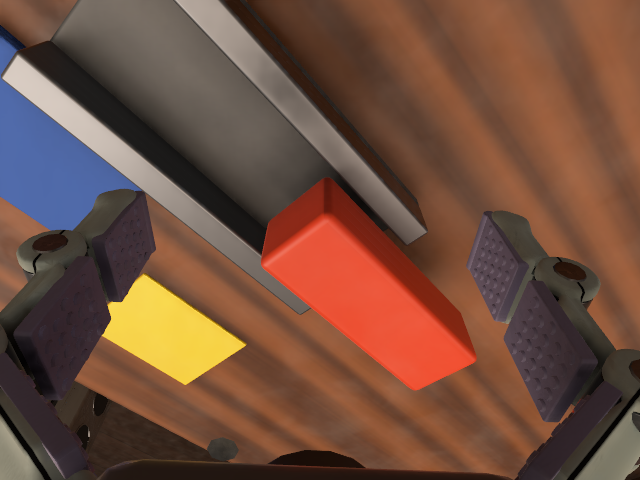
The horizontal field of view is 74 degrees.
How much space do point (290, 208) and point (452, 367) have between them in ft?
0.418

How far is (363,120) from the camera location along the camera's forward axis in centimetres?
23.9

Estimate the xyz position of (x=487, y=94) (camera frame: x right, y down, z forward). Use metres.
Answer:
(0.091, -0.079, 0.230)

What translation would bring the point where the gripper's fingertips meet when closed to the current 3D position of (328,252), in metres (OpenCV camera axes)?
(0.006, 0.010, 0.053)

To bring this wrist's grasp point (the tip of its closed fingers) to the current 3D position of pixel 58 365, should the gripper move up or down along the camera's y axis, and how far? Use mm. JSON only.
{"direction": "down", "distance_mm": 31}

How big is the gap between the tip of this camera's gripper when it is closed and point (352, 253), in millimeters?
57

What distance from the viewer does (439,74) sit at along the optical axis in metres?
0.225

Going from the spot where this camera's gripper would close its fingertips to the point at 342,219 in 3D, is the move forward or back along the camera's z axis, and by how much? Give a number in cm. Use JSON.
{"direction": "forward", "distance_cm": 5.0}

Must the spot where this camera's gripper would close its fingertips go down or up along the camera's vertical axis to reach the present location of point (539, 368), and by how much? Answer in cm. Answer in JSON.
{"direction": "down", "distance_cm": 3.4}

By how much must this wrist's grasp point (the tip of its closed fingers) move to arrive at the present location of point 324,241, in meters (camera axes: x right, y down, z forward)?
(0.004, 0.004, 0.049)

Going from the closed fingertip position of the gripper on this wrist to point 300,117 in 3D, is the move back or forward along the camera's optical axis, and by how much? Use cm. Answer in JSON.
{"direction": "forward", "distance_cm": 6.0}

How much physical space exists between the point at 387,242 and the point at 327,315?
5.0 centimetres

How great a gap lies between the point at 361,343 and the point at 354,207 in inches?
2.89

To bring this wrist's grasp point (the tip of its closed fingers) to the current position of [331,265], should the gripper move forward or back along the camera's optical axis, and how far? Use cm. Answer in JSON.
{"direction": "forward", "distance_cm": 5.7}

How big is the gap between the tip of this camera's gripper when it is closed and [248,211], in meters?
0.130

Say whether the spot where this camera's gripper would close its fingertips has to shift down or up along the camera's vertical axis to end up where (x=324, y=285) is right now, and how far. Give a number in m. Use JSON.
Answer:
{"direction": "down", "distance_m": 0.026}

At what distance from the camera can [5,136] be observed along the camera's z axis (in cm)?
23.7

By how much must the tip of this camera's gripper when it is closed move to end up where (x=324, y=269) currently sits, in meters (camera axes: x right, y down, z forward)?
(0.004, 0.018, 0.059)

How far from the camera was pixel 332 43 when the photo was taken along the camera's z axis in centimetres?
21.6

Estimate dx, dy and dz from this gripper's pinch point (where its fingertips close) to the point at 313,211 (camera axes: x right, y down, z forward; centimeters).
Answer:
(-0.1, -0.9, 5.3)
